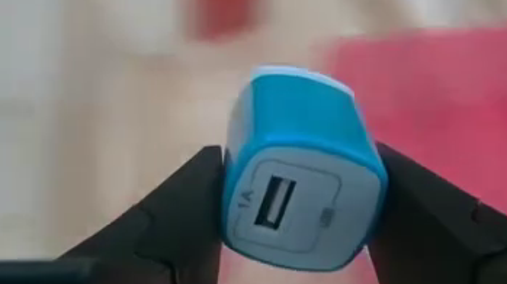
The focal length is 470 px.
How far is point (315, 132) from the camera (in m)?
0.082
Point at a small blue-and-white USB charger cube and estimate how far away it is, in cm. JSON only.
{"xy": [305, 180], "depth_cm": 8.2}
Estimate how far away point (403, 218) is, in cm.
8.0
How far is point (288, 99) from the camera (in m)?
0.093
